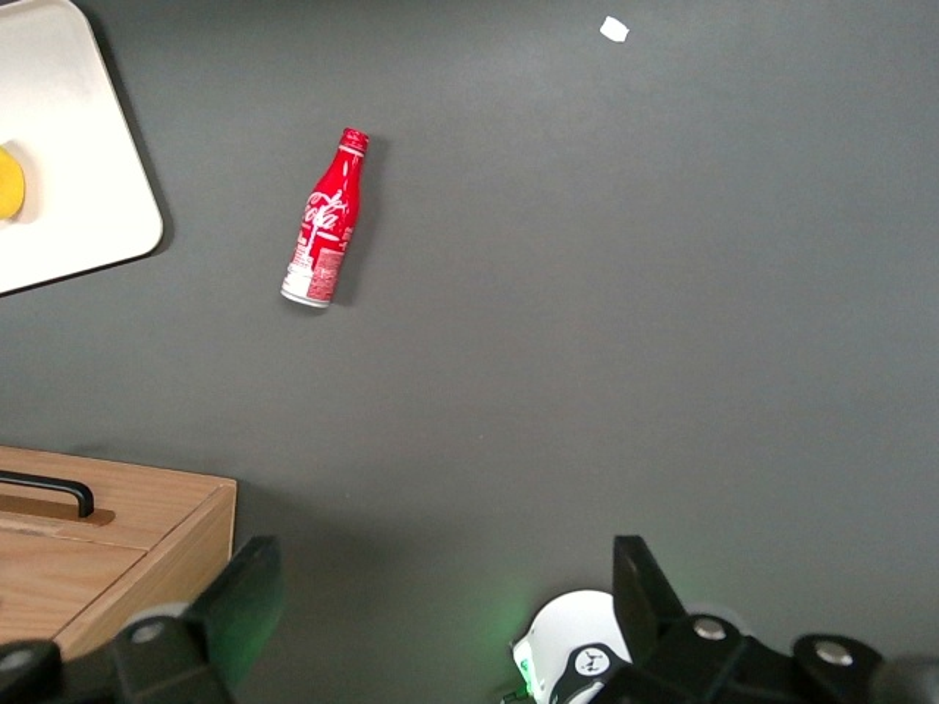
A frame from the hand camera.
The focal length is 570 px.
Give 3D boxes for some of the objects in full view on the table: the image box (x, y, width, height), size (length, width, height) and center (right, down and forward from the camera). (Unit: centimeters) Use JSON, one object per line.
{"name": "red coca-cola bottle", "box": [282, 128, 86, 179], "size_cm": [18.6, 5.1, 5.4], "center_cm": [-14.6, -14.3, 61.0]}

